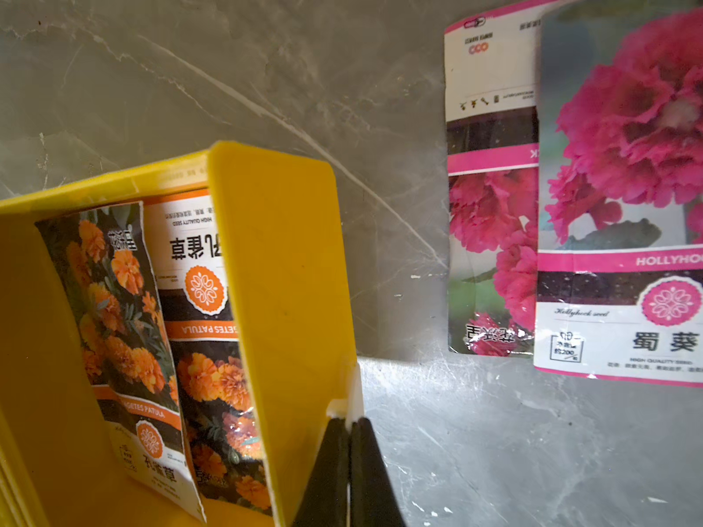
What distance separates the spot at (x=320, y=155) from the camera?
It's about 19.6 centimeters away.
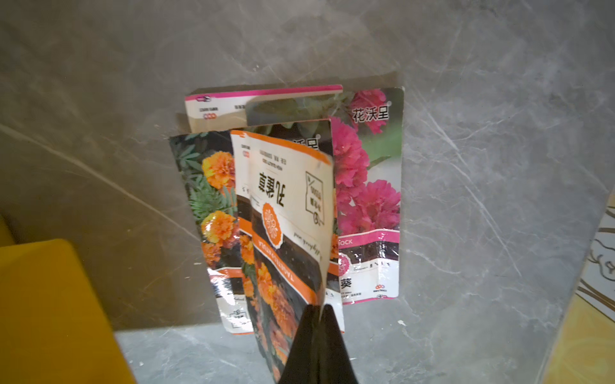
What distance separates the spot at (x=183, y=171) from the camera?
It's about 15.7 centimeters away.
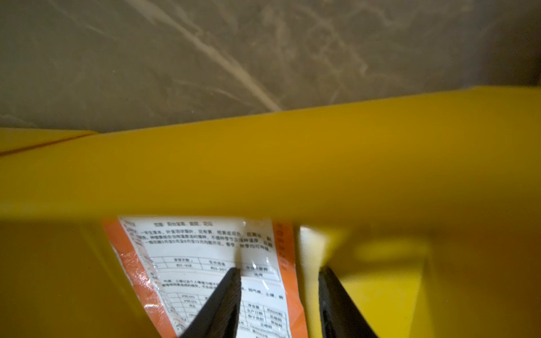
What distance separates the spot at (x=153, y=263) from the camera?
It's about 11.7 centimeters away.
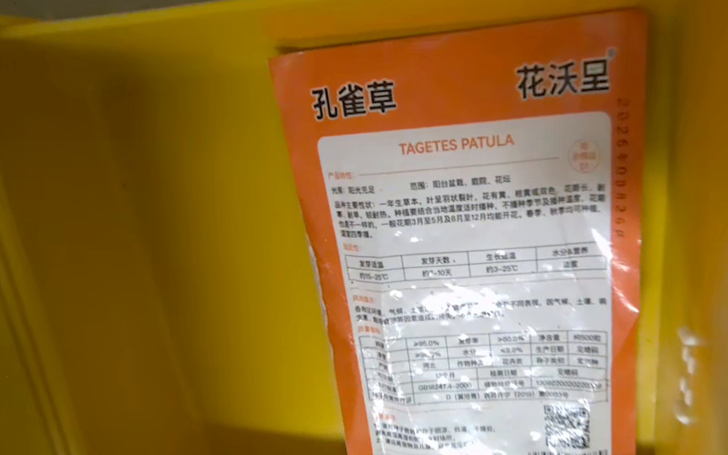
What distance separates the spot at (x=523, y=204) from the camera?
It's about 13.3 centimeters away.
